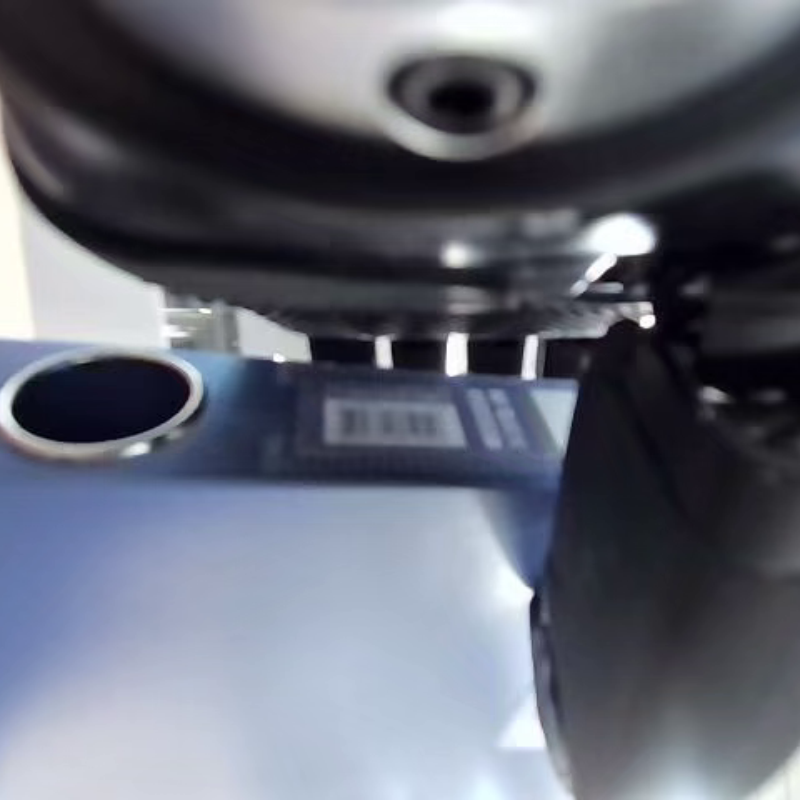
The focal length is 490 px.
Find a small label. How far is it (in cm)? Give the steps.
Position in the image: (387, 420)
Opposite edges: (323, 418), (460, 422)
Size in the image = √((460 − 323)² + (422 − 418)²) = 137 px
True size ≈ 2.1 cm
Depth = focal length × true size ÷ size in the image = 490 × 2.1 ÷ 137 = 7.5 cm
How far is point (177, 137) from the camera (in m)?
0.04
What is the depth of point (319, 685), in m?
0.09
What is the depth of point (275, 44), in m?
0.04
